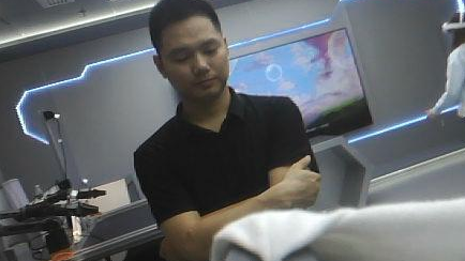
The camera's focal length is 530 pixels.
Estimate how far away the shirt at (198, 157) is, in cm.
121.0
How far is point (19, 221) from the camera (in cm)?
238.6
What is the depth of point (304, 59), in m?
4.61
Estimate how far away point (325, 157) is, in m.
4.26
